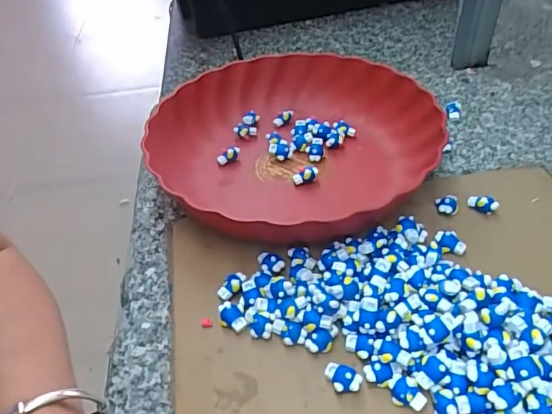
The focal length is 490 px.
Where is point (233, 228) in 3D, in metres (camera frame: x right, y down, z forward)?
(-0.029, 0.015, 0.332)

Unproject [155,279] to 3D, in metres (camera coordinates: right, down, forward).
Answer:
(-0.089, 0.054, 0.362)

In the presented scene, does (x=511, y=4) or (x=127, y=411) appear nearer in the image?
(x=127, y=411)

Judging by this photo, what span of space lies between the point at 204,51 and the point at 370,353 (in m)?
0.523

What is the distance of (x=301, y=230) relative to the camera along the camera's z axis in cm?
32.6

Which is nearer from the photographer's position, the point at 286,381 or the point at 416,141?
the point at 286,381

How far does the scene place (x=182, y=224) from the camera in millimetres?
399

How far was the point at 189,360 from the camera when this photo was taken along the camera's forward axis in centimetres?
31.0

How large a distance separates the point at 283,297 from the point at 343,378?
6.3 centimetres

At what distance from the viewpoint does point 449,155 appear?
0.442m

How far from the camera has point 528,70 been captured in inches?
21.50

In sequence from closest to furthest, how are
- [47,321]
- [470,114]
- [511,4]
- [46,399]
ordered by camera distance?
[46,399] < [47,321] < [470,114] < [511,4]

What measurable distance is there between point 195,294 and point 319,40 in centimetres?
47.2

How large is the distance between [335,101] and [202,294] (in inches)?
10.40

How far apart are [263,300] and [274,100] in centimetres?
26.3

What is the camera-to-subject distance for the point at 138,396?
0.296 meters

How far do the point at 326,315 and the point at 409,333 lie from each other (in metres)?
0.050

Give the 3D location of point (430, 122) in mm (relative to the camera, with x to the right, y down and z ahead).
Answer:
(134, -73, 422)

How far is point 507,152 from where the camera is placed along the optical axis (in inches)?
17.51

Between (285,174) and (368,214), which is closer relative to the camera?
(368,214)

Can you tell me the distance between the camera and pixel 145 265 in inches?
14.65

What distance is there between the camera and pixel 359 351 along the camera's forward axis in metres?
0.297

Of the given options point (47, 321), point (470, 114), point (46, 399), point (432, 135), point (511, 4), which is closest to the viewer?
point (46, 399)
